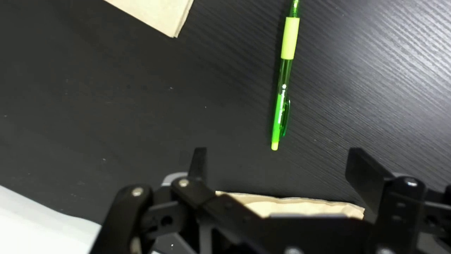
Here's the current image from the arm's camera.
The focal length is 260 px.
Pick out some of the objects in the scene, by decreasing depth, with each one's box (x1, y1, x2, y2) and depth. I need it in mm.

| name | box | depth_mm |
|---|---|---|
| white object | [0, 186, 100, 254] | 361 |
| green pen | [271, 0, 300, 151] | 204 |

